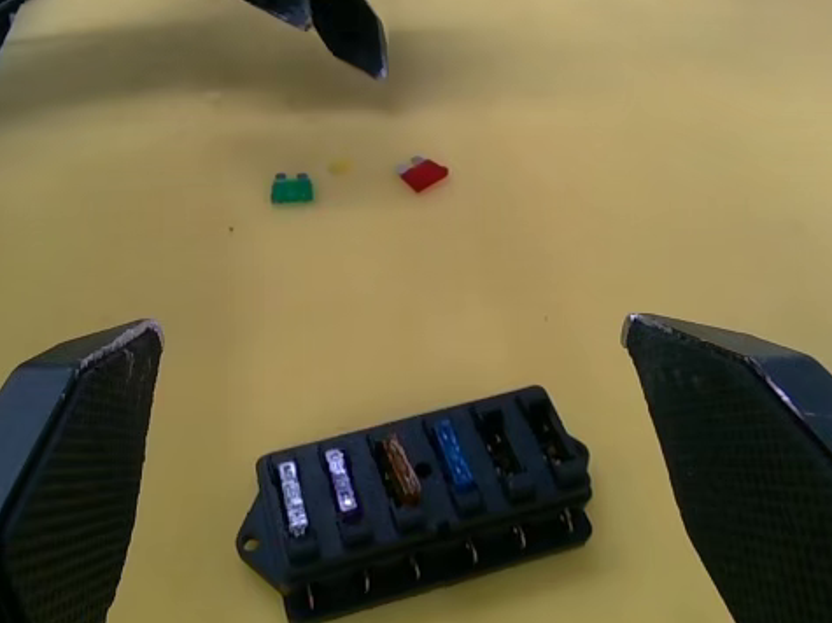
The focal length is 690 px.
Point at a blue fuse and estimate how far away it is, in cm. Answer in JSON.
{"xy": [459, 471], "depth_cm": 18.8}
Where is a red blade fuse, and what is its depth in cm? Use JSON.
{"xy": [421, 174], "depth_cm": 30.6}
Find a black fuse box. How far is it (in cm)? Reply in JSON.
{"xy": [365, 518], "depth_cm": 18.1}
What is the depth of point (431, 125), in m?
0.329
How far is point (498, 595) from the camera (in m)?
0.200
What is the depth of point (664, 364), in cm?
9.4
